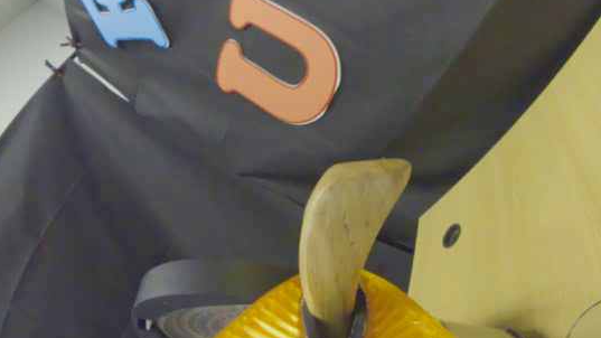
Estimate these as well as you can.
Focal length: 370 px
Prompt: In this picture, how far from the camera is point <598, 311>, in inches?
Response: The camera is 10.1 in from point <598, 311>.

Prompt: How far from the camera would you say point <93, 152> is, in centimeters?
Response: 105.8 cm or so.

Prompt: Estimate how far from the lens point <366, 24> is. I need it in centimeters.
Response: Close to 61.0 cm.

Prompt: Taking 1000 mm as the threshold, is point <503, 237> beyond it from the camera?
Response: no

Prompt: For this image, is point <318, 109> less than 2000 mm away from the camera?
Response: yes

